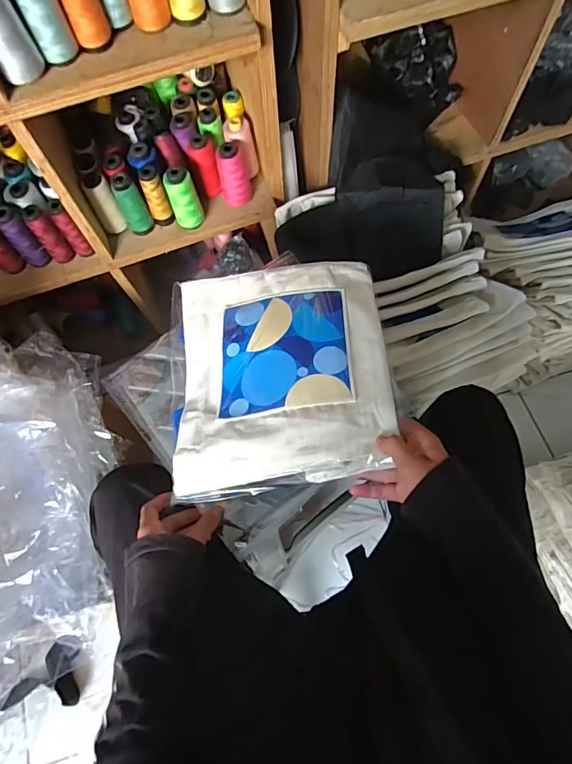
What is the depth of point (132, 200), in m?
0.79
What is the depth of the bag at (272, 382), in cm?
53.1
